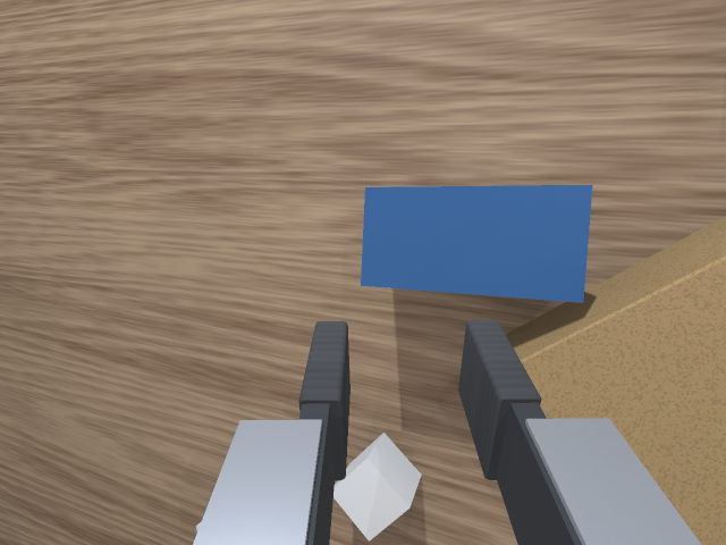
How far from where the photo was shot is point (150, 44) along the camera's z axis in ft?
0.826

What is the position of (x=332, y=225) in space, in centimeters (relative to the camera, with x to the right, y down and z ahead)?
(-1.7, -2.6, 21.4)

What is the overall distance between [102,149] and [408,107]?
21.7cm

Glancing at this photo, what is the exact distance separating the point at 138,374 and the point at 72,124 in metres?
0.185

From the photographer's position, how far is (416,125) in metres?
0.197

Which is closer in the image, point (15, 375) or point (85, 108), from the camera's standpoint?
point (85, 108)

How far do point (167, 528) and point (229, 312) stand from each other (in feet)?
0.524

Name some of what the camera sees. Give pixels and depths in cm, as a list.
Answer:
- block [479, 240]: 14.2 cm
- cube [377, 487]: 18.1 cm

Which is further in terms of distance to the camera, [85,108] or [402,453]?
[85,108]

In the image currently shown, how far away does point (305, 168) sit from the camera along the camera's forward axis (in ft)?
0.716

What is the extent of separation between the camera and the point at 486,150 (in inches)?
7.33

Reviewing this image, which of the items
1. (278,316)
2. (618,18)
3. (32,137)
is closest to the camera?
(618,18)

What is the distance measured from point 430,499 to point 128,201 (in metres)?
0.264

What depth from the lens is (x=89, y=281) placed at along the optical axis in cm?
27.9

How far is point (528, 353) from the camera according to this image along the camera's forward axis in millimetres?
133

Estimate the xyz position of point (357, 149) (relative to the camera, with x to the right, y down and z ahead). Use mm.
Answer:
(-3, -66, 208)

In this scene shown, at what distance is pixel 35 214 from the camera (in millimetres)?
295

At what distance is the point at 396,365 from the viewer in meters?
0.205
